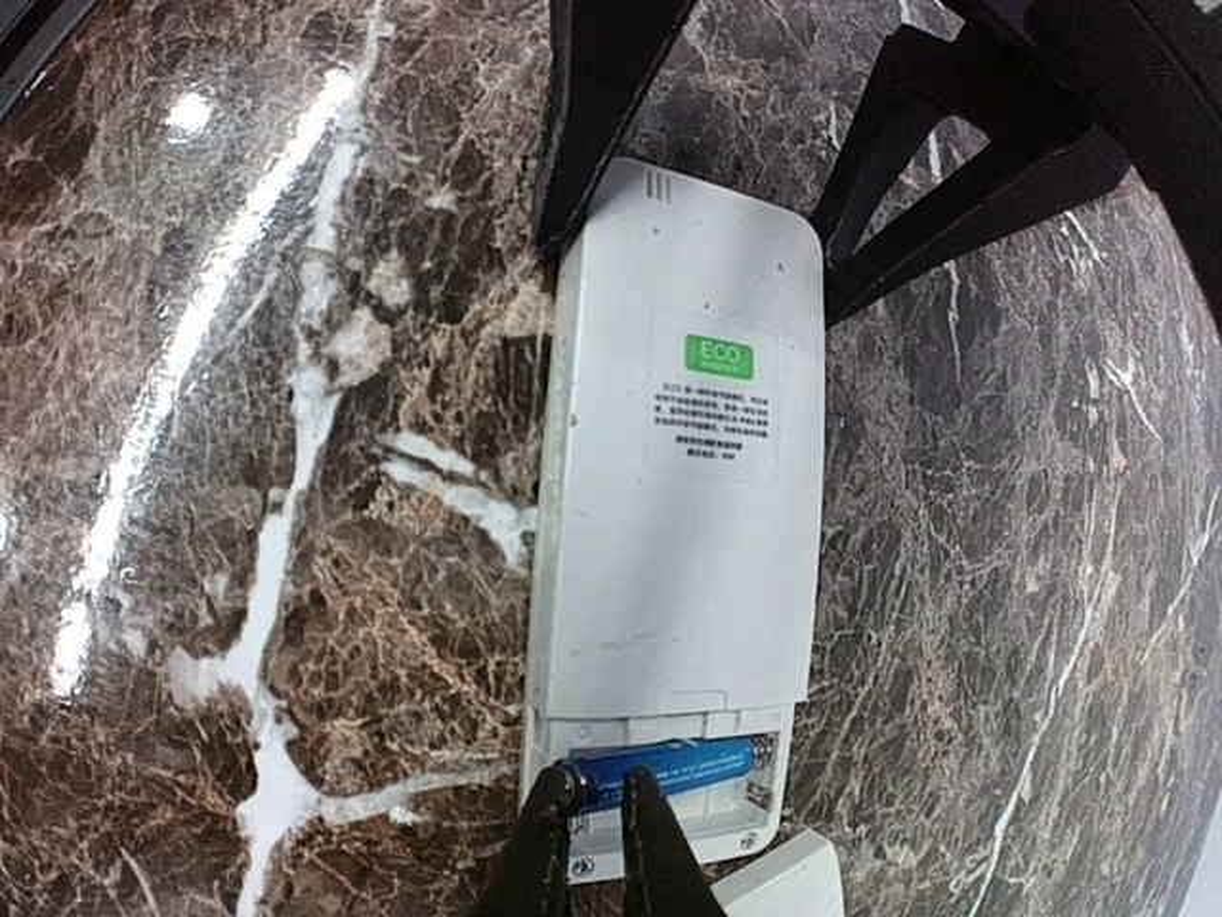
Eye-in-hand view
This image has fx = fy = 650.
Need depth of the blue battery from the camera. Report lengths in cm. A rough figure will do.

11 cm

